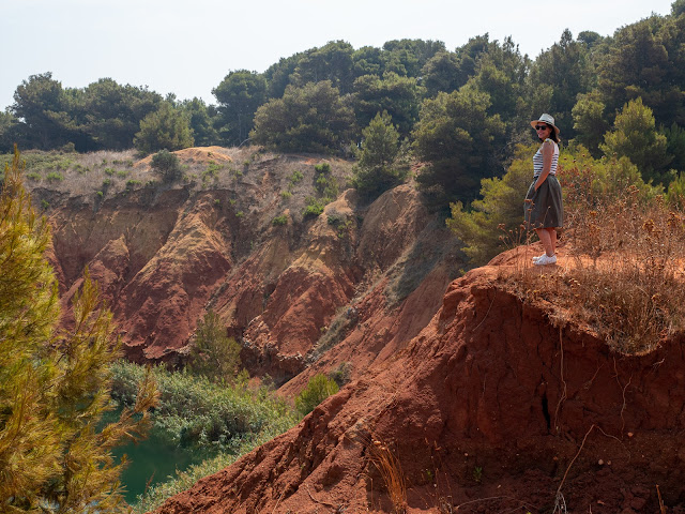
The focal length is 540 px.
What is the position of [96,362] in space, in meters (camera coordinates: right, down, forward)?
(-3.19, 1.37, 6.97)

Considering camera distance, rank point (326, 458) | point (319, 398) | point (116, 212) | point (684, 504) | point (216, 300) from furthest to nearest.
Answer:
point (116, 212)
point (216, 300)
point (319, 398)
point (326, 458)
point (684, 504)

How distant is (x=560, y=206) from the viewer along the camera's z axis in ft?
20.4

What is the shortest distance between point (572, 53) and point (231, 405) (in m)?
22.3

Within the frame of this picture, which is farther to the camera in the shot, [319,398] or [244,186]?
[244,186]

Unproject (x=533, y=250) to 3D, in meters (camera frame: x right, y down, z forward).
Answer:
(2.36, -0.09, 6.62)

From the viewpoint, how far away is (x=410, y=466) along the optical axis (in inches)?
191

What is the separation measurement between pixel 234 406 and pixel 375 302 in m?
6.90

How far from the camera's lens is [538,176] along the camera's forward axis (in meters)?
6.33

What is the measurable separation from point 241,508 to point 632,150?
14.9 metres

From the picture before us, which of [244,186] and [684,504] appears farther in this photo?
[244,186]

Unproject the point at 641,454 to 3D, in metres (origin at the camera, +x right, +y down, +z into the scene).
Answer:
(2.35, 1.55, 4.21)

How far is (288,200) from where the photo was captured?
95.5 ft

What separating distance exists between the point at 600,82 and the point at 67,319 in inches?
1070

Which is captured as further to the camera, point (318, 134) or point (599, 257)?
point (318, 134)

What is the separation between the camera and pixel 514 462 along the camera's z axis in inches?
181

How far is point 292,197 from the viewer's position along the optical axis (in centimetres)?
2916

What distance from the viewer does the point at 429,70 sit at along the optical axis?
4153 centimetres

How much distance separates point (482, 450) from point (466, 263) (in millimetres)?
14305

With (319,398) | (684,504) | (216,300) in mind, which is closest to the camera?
(684,504)

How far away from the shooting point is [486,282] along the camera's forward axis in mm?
5234

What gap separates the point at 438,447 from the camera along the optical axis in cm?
482

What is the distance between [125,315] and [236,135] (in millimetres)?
28147
